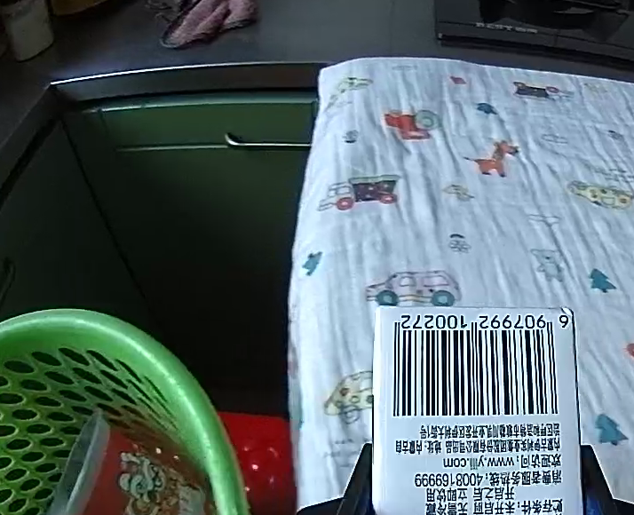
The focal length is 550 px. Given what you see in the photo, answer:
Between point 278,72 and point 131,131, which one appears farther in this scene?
point 131,131

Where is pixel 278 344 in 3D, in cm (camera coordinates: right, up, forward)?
(-6.7, -14.2, 91.7)

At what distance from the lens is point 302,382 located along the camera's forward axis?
29.1cm

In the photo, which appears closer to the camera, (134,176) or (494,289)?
(494,289)

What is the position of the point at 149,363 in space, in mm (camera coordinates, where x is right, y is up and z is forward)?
(-94, -54, 286)

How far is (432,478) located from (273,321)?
78.1cm

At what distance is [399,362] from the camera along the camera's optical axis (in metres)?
0.105

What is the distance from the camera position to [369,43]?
0.545 metres

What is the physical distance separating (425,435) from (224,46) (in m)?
0.551

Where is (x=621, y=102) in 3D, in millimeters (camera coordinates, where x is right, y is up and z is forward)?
(270, 153, 437)

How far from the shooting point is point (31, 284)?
566 mm

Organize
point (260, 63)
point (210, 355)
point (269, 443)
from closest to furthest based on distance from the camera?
point (269, 443) → point (260, 63) → point (210, 355)

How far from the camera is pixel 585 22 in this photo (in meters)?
0.580

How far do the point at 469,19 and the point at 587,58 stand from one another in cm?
14.0

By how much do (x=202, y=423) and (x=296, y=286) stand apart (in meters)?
0.117

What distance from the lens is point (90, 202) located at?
693 millimetres

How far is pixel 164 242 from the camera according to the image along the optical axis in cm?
75.5

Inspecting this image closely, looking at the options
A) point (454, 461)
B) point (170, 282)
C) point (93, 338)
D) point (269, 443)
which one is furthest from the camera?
point (170, 282)

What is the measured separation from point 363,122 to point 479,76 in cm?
13.3

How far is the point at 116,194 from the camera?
0.696 metres

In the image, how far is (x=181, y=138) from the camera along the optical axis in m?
0.618

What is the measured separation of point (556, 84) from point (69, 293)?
0.599 metres

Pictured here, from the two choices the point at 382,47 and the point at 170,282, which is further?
the point at 170,282
